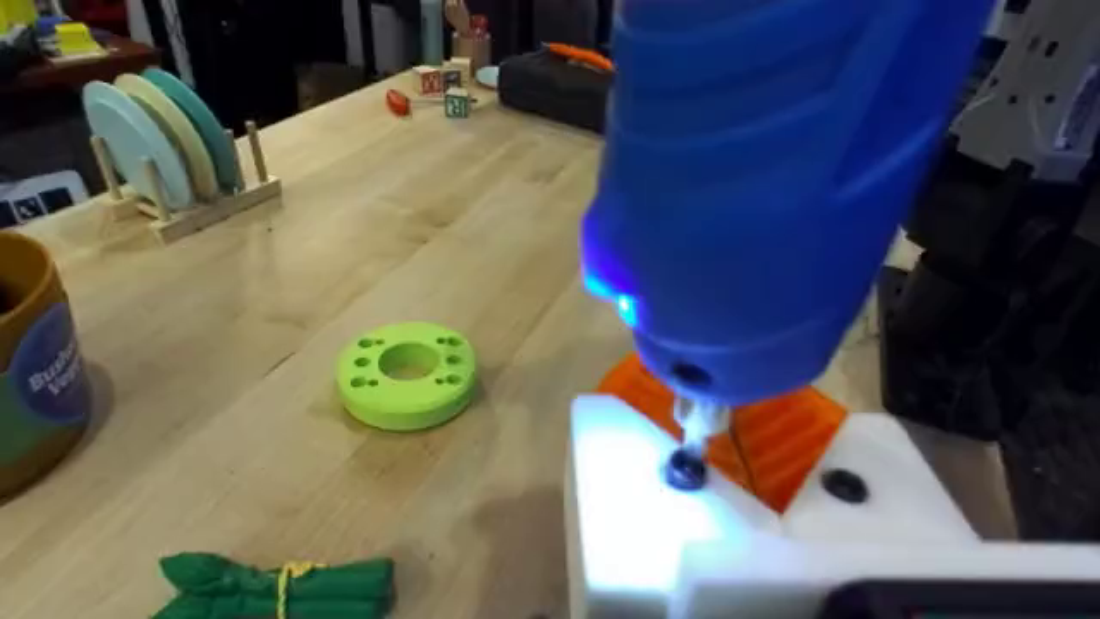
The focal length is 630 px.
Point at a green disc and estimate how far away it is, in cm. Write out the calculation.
Position in the image: (406, 368)
Edges: (337, 377), (475, 377)
Size in the image = 475 − 337 = 138 px
Physical size ≈ 8.4 cm
Distance from the camera = focal length × physical size ÷ size in the image = 630 × 8.4 ÷ 138 = 38.3 cm
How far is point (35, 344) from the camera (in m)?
0.303
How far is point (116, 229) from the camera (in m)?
0.547
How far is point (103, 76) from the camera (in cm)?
132.1
